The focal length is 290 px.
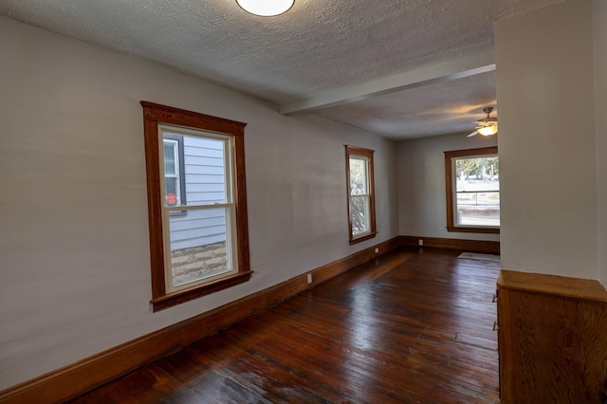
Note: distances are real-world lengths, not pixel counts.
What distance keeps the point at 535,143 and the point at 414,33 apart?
3.74 feet

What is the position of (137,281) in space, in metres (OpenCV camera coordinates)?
(-1.41, 0.68, 2.46)

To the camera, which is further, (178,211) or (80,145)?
(178,211)

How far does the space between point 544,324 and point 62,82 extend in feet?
11.6

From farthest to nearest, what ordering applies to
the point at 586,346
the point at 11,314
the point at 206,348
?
the point at 206,348, the point at 11,314, the point at 586,346

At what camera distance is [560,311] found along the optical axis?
63.6 inches

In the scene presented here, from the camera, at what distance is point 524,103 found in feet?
6.20

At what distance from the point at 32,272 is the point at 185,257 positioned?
1152 mm

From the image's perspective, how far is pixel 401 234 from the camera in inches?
285

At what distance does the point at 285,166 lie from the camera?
3.95 meters

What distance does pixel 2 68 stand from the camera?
185cm

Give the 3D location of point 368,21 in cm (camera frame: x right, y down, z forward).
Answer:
(44, -124, 197)

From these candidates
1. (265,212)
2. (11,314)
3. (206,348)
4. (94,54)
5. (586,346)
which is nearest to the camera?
(586,346)

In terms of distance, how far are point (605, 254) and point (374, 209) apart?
4509mm

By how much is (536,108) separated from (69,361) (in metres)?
3.64

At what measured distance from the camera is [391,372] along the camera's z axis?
7.32 ft

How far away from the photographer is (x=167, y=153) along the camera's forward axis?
2.79m

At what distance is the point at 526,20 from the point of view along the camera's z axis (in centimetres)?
190

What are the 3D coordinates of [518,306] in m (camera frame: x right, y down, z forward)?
(1.28, 0.62, 1.72)

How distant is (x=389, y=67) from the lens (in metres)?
2.74

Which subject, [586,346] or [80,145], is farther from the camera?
[80,145]

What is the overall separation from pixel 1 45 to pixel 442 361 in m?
3.84

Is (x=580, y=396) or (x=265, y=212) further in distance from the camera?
(x=265, y=212)
